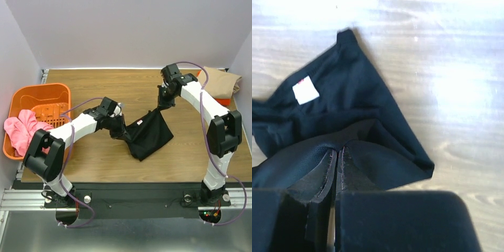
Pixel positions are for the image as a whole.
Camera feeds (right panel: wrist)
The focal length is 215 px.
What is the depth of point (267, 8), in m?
0.225
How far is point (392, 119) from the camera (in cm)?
25.0
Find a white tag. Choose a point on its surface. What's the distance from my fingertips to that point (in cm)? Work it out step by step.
Where the fingertips would meet: at (339, 151), depth ≈ 14.9 cm
White tag: at (306, 92), depth ≈ 26.4 cm
Forward = object depth - fingertip depth = 26.4 - 14.9 = 11.5 cm
Right of the fingertips ≈ -4.5 cm
Down from the fingertips ≈ -5.8 cm
Total distance = √(forward² + right² + down²) = √(11.5² + (-4.5)² + (-5.8)²) = 13.6 cm
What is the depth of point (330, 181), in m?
0.086
